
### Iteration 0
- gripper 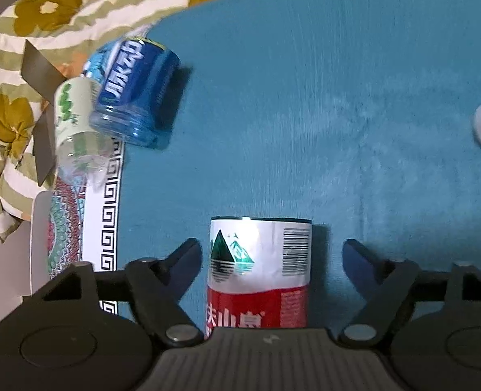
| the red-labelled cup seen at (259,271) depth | 13.9 centimetres |

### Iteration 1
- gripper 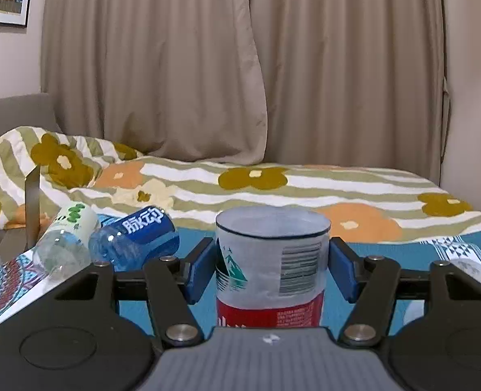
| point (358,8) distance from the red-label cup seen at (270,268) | 140.9 centimetres |

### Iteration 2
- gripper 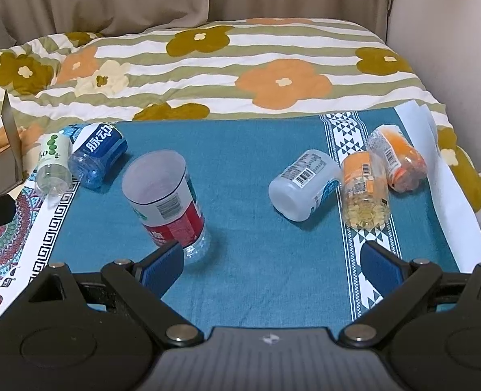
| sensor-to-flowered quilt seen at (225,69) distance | 91.2 centimetres |
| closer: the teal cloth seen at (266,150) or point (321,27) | the teal cloth seen at (266,150) |
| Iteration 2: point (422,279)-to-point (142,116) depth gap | 75.0 centimetres |
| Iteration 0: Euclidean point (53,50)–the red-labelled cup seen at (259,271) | 102.1 centimetres |
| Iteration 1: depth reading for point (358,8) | 110.1 centimetres |
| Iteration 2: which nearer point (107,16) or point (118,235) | point (118,235) |
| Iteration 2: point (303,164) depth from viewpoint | 33.4 centimetres |
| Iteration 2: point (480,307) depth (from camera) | 5.2 centimetres |
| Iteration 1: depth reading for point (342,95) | 125.3 centimetres |
